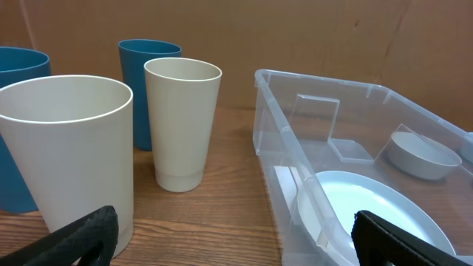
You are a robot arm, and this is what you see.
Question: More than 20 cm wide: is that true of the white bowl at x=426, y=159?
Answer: No

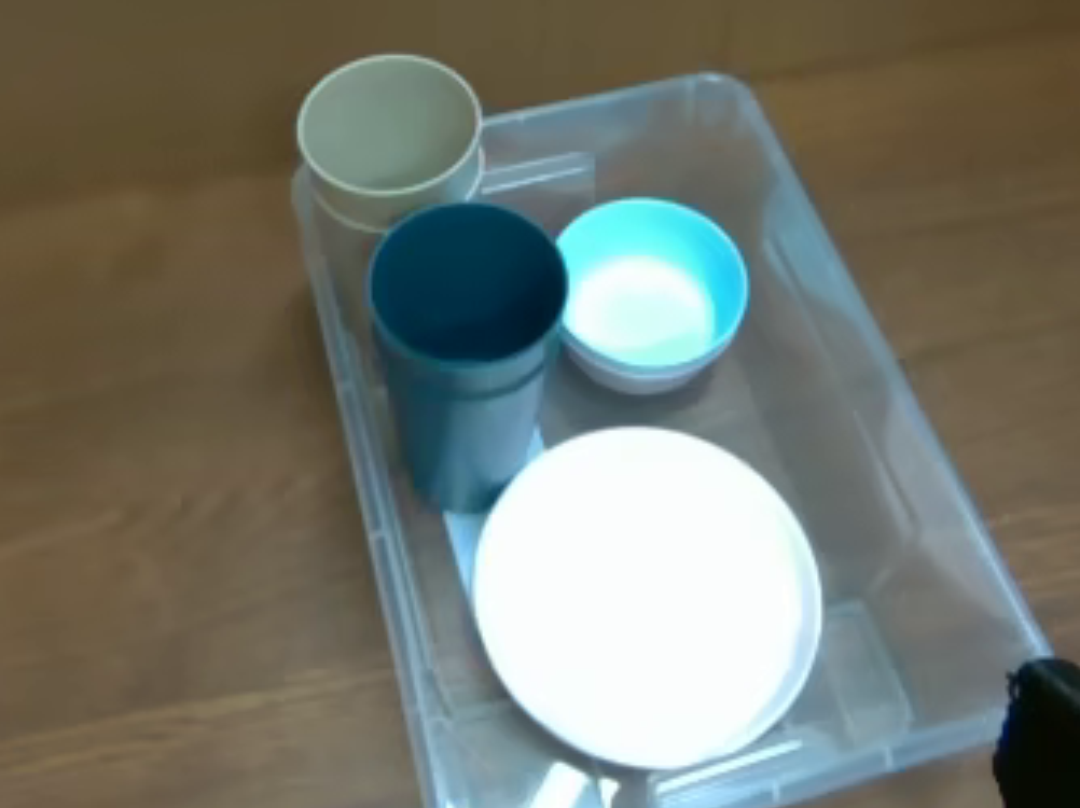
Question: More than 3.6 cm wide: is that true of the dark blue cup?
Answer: Yes

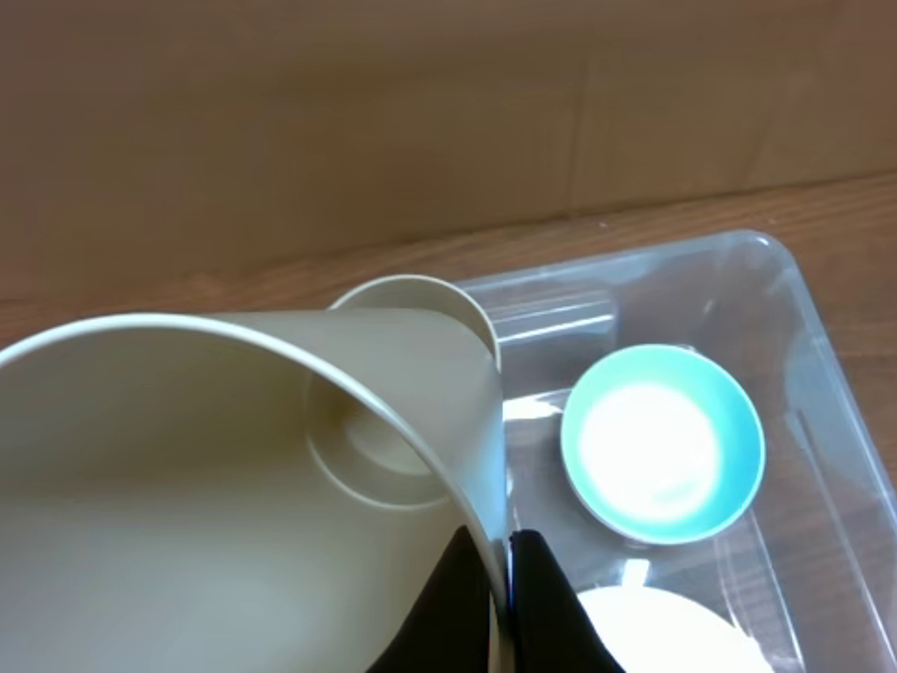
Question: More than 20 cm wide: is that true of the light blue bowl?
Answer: No

